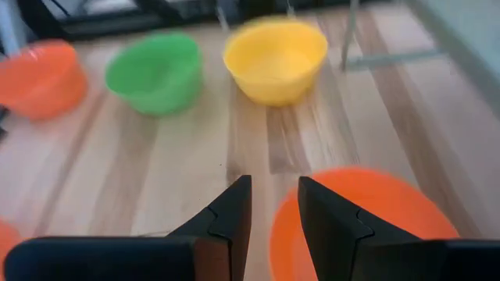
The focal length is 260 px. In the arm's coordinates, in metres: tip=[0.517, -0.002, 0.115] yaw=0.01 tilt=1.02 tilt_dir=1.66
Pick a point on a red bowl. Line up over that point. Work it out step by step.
Red bowl: at (383, 201)
Where the gripper would land: (285, 248)
Gap right in the picture ~ 0.078 m
Gap up in the picture ~ 0.032 m
Picture right, in the arm's axes = (cos(yaw), sin(yaw)) = (cos(0.01), sin(0.01)) = (1.000, 0.010)
Picture up, in the arm's axes = (-sin(yaw), cos(yaw)) = (-0.010, 1.000)
Move = gap right * picture right + gap up * picture up = 0.078 * (1.000, 0.010) + 0.032 * (-0.010, 1.000) = (0.078, 0.033) m
New position = tip + move = (0.517, -0.002) + (0.078, 0.033) = (0.595, 0.031) m
Distance to move = sqrt(0.078**2 + 0.033**2) = 0.085 m
Lined up before the move (within 0.02 m)? 0.085 >= 0.02, so no
